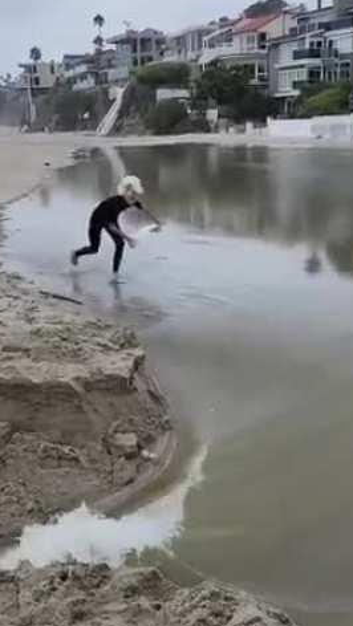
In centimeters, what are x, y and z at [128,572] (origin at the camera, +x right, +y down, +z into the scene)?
(-26, 141, 449)

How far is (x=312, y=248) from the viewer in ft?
50.0

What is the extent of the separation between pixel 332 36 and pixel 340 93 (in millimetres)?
11093

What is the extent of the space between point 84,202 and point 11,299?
577 inches

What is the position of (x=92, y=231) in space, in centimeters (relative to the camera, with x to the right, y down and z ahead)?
(-133, -129, 1317)

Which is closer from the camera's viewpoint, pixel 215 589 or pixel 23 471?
pixel 215 589

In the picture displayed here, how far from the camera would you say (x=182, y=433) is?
689 cm

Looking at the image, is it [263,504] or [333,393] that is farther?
[333,393]

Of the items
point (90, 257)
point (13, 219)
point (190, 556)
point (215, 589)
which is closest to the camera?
point (215, 589)

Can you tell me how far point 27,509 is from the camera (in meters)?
5.60

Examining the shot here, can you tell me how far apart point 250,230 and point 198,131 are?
211 feet

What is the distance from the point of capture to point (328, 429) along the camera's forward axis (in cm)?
684

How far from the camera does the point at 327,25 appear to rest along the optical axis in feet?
258

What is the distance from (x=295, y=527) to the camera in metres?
5.40

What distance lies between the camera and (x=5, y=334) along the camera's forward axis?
8.07 meters

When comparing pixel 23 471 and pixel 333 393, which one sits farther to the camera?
pixel 333 393

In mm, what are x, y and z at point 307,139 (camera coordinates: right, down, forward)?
(9458, -12523, 60314)

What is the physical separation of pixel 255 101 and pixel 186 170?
45630 millimetres

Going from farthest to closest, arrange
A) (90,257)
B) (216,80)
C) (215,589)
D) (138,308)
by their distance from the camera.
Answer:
(216,80)
(90,257)
(138,308)
(215,589)

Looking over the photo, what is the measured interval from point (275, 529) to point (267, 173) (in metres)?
28.6

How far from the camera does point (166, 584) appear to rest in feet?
14.4

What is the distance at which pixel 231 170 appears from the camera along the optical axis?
1373 inches

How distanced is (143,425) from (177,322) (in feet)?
11.8
